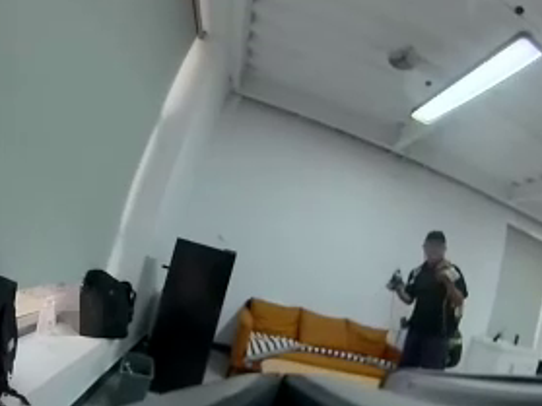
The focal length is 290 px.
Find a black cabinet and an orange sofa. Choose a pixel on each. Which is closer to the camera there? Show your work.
Black cabinet: at (193, 313), depth ≈ 178.4 cm
Orange sofa: at (317, 337), depth ≈ 272.3 cm
Compare the depths: 178.4 < 272.3
Closer to the camera: black cabinet
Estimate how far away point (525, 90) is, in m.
1.810
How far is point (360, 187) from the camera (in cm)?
319.2
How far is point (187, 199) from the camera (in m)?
2.678
